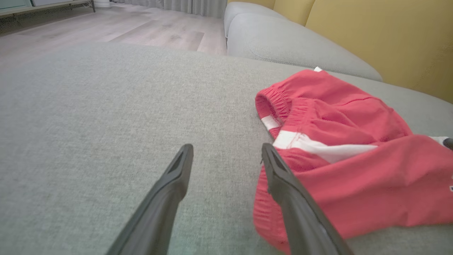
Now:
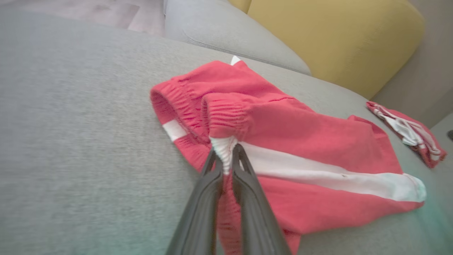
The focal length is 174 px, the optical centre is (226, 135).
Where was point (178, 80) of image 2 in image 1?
[278, 87]
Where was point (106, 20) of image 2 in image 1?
[179, 46]
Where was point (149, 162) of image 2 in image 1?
[260, 146]
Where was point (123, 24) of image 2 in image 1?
[192, 49]
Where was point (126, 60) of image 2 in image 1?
[225, 76]
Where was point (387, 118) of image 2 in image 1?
out of view
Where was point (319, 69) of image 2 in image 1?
[392, 76]
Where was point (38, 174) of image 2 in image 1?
[197, 146]
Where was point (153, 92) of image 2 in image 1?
[259, 96]
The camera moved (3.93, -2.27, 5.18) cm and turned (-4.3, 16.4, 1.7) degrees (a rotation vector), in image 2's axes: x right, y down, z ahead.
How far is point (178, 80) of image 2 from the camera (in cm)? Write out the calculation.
In image 1: (278, 87)
Lens distortion: small
Corrected for the turn = (278, 87) rotated by (4.3, -16.4, -1.7) degrees = (226, 74)
Parallax in x = 226 − 178 = 48 px
Pixels from centre = 226 − 226 = 0 px
Depth = (focal length × move right − pixels from centre × move ahead) ÷ parallax = (174 × 3.93 − 0 × 5.18) ÷ 48 = (683.82 − 0) ÷ 48 = 683.82 ÷ 48 = 14.2 cm
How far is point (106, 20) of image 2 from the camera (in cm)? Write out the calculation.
In image 1: (179, 46)
Lens distortion: too large to triangulate
Estimated depth ≈ 122.5 cm
